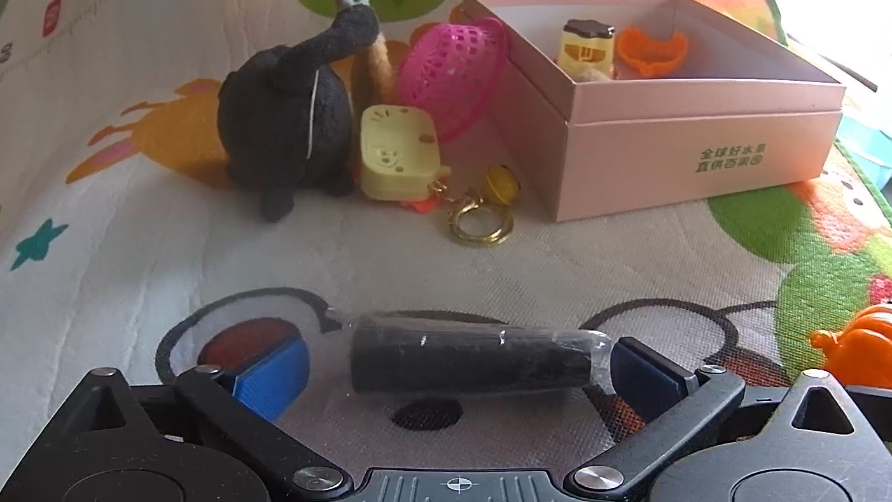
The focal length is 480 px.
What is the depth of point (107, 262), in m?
0.19
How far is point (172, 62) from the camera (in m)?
0.40
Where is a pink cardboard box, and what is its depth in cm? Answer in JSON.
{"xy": [747, 116], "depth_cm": 19.6}
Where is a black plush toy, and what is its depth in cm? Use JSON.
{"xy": [284, 121], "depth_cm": 20.0}
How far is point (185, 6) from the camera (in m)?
0.39
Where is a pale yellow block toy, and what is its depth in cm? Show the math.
Location: (401, 161)
Edges: (361, 153), (439, 153)
Size in pixels = 439 - 361 = 78 px
True size ≈ 3.7 cm
Distance from the camera = focal length × true size / size in pixels = 480 × 3.7 / 78 = 22.8 cm
